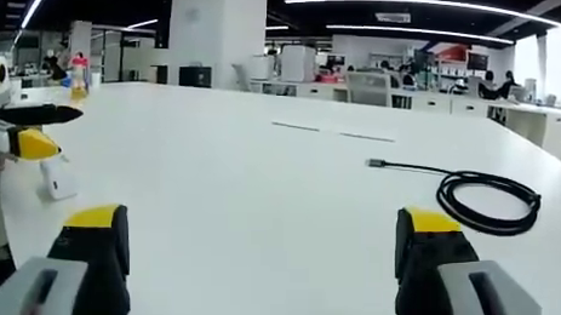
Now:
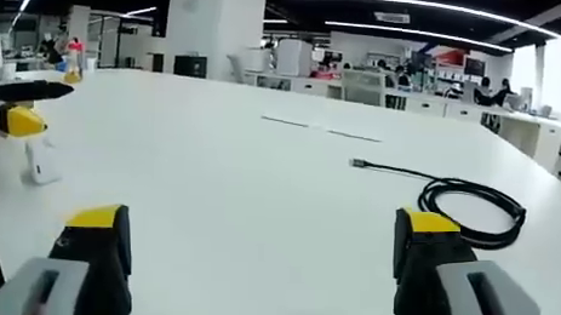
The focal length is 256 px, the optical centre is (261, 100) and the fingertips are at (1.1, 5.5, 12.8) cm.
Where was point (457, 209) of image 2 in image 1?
[474, 200]
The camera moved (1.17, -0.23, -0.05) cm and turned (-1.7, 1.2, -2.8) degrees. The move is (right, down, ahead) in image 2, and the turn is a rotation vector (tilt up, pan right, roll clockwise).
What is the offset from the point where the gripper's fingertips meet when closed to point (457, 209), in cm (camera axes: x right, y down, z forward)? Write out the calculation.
Match in image 1: (474, 200)
Lens distortion: too large to triangulate
Depth ~ 21.0 cm
Right of the camera ~ 22.5 cm
Down from the camera ~ 12.6 cm
Offset = (right, down, depth) - fingertips = (22.5, 12.6, 21.0) - (1.1, 5.5, 12.8) = (21.4, 7.1, 8.2) cm
Between the fingers? no
